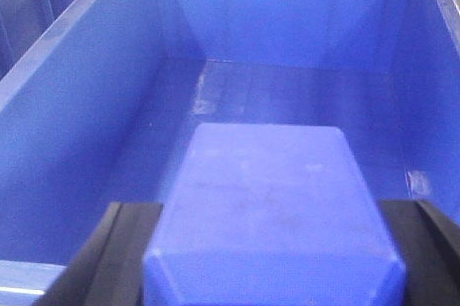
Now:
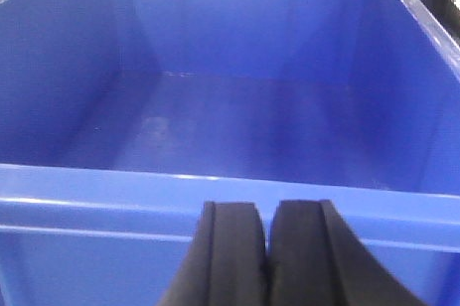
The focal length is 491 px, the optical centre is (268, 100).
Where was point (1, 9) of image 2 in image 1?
[61, 47]
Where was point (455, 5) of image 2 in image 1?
out of view
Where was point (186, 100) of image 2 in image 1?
[229, 93]
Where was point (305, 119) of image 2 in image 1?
[344, 116]
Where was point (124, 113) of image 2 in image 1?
[172, 109]
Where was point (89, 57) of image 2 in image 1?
[139, 57]
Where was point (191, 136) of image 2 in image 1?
hidden
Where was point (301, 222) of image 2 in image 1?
on the gripper
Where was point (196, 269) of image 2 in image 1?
on the gripper
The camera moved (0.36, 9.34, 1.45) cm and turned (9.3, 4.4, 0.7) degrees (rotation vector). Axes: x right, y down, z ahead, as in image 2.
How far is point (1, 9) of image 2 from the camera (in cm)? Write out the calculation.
Match in image 1: (61, 47)
Lens distortion: small
With the camera's turn undone = (61, 47) rotated by (-9.3, -4.4, -0.7) degrees = (16, 129)
Shift in y = 129 - 9 = 120 px
Pixels from centre = 129 - 100 = 29 px
Depth = (focal length * move down - pixels from centre * move ahead) / shift = (491 * 9.34 - 29 * 1.45) / 120 = (4585.94 - 42.05) / 120 = 4543.89 / 120 = 37.9 cm
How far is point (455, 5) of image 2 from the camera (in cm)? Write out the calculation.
Match in image 1: out of view, so can't triangulate
Depth by eye ~ 95.2 cm
